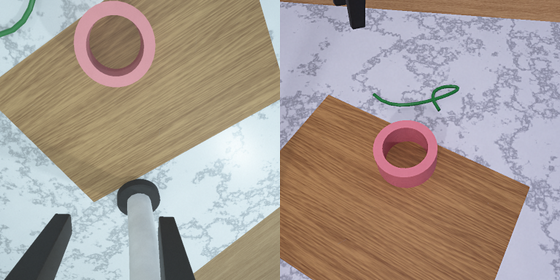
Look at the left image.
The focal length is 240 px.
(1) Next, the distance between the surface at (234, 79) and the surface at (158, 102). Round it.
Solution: Around 13 cm
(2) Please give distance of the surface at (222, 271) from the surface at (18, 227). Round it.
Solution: Around 178 cm
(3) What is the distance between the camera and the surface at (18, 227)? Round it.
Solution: Around 52 cm
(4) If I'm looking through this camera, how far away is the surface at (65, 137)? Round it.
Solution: Around 42 cm
